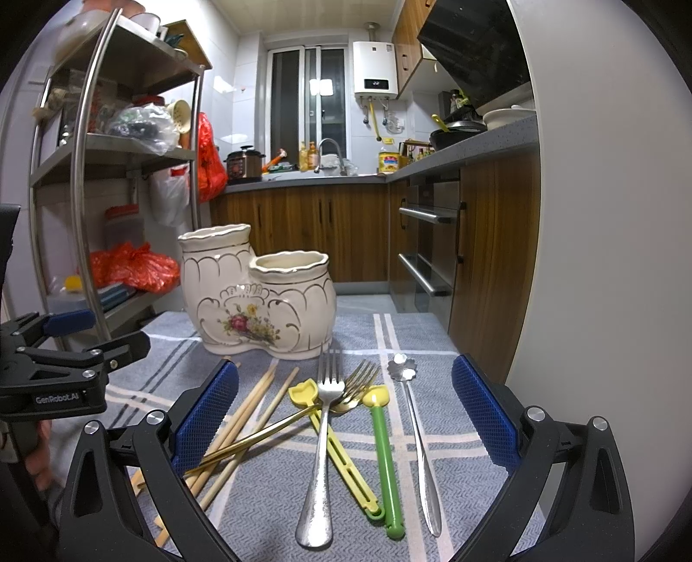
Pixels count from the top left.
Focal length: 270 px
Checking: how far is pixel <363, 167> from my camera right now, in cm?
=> roughly 201.0 centimetres
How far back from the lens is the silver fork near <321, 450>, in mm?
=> roughly 149 millimetres
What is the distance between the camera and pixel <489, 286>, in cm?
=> roughly 47.4 centimetres
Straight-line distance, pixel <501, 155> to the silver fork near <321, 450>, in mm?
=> roughly 490 millimetres
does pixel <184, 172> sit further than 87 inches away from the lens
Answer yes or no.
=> no
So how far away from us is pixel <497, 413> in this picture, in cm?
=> roughly 6.8 centimetres
